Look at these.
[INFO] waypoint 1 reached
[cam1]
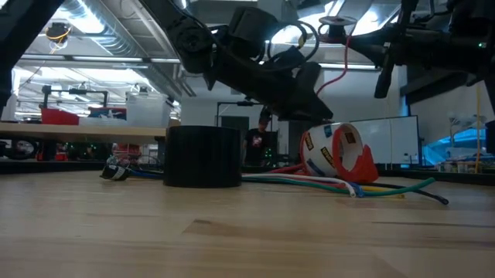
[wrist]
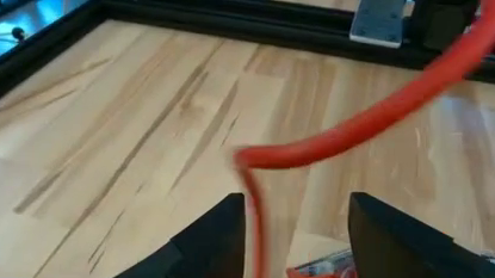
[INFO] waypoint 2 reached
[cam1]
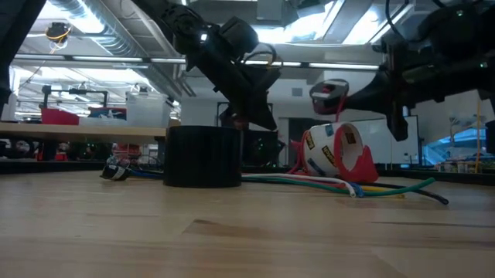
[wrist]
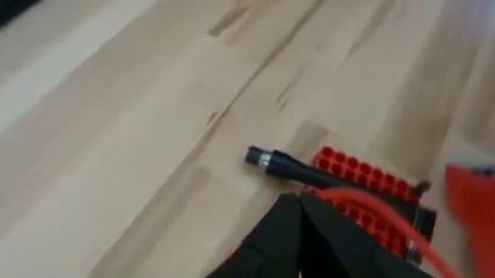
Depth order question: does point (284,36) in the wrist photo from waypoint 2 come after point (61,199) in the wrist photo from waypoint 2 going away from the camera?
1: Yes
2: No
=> 1
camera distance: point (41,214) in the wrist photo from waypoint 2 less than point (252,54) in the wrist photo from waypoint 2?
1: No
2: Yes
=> 2
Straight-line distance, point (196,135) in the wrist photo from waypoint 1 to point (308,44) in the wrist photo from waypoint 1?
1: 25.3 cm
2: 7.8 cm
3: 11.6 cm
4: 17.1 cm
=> 4
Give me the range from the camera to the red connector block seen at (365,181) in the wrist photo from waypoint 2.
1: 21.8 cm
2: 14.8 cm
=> 1
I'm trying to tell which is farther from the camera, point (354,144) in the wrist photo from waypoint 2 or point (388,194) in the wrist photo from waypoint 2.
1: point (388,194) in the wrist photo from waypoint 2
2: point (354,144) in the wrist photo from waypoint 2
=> 2
